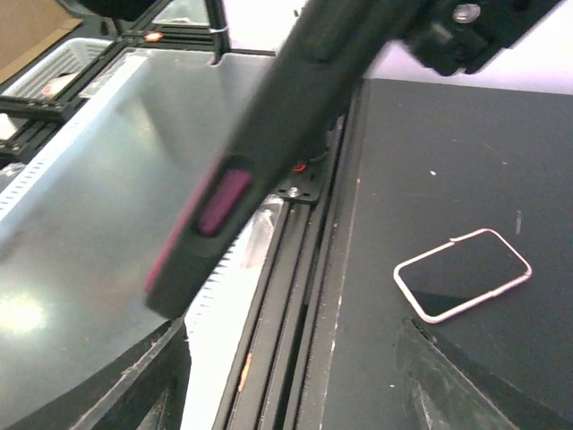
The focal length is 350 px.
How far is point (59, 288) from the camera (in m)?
0.440
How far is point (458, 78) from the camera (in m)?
0.685
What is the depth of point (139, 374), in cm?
6.5
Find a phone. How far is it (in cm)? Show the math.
Location: (474, 268)
Opposite edges: (448, 242), (477, 304)
Size in the image = √((477 − 448)² + (304 − 242)²) = 68 px
Real size ≈ 8.3 cm
Distance = focal length × real size ÷ size in the image = 350 × 8.3 ÷ 68 = 42.7 cm
